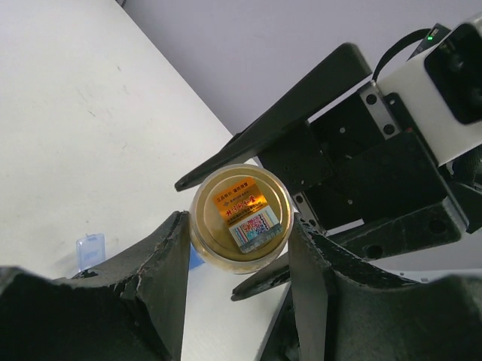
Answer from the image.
Query: Along whichever side is longest, how long is the label near (250, 218) (inches)?
Result: A ruler laid along the label near (250, 218) would read about 1.0 inches.
Query: I'm about to grab the label near (250, 218). How wide is it (inches)?
Result: The label near (250, 218) is approximately 0.7 inches in width.
Query: I want to know how far the label near (250, 218) is from the camera. I need it in inches.
Result: Along the camera's viewing axis, the label near (250, 218) is 4.4 inches out.
